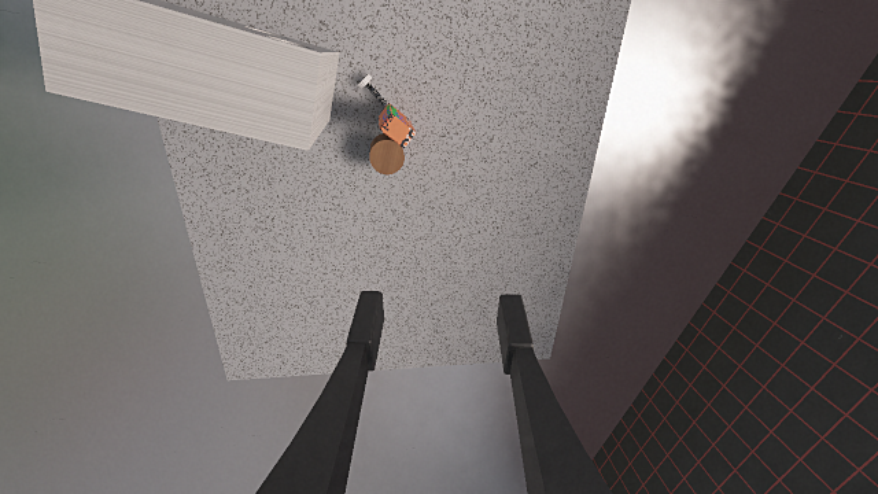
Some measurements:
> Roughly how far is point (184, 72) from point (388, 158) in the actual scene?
14.3 cm
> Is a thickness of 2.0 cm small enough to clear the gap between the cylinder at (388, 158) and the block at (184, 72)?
Yes
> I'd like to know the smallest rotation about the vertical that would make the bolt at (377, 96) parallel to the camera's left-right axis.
48°
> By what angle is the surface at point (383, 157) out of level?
0°
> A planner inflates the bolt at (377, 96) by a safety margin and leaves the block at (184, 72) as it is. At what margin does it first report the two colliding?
1.7 cm
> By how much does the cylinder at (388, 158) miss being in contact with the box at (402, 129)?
0.5 cm
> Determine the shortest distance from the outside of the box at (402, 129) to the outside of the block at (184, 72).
3.7 cm
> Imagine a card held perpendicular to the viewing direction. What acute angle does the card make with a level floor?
28°
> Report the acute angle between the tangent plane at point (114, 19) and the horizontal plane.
0°
